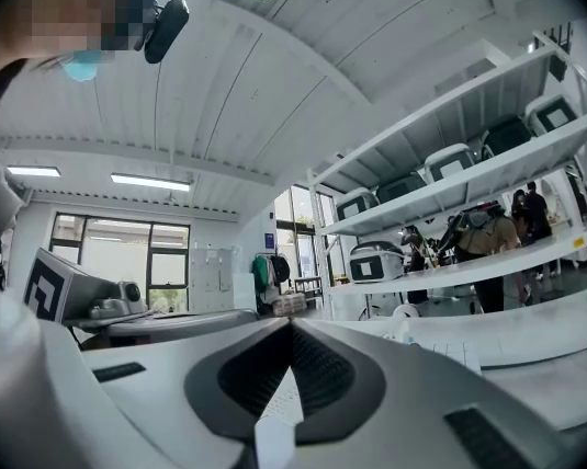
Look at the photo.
As seen in the photo, which lies farther from the camera: point x=255, y=187 or point x=166, y=147?
point x=255, y=187
As seen in the photo, which lies farther from the camera: point x=237, y=141 or point x=258, y=244?
point x=258, y=244
As seen in the photo, which lies farther from the camera: point x=320, y=162 or point x=258, y=265?
point x=258, y=265
Compute the depth of point x=189, y=252 in camera coordinates. Measure in m. A rough figure will do.
3.2m
